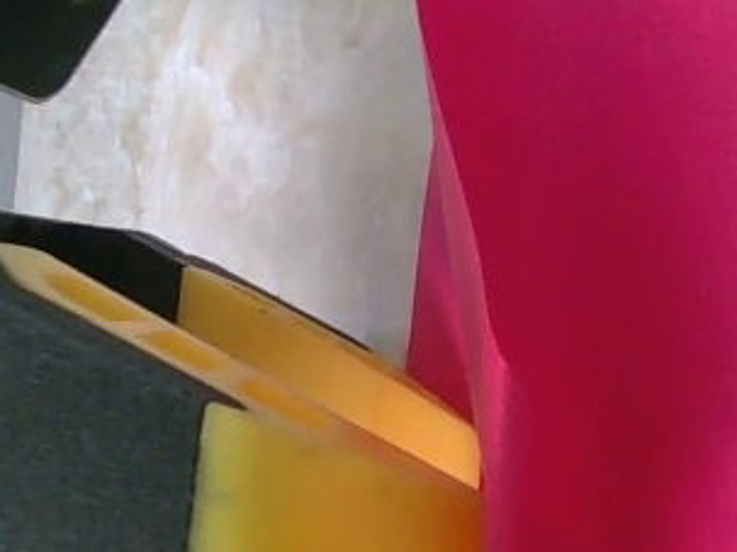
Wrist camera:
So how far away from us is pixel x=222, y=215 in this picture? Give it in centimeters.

about 28.0 centimeters

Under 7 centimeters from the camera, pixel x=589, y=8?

no

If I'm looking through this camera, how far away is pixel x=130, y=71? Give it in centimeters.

about 38.3 centimeters

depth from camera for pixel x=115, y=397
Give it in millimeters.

about 92 millimeters

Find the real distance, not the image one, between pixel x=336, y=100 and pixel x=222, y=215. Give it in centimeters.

about 7.6 centimeters

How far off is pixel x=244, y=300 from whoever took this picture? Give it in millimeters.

about 162 millimeters

